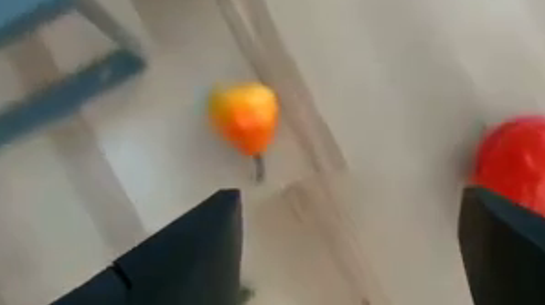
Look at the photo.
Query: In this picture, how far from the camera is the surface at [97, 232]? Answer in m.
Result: Approximately 0.290 metres
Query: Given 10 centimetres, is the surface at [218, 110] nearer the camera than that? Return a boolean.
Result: False
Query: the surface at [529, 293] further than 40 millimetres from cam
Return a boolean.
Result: True
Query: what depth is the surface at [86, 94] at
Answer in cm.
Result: Approximately 28.9 centimetres
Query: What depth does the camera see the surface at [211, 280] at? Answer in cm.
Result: Approximately 8.6 centimetres
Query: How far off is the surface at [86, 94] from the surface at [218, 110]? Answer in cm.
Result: Approximately 6.6 centimetres
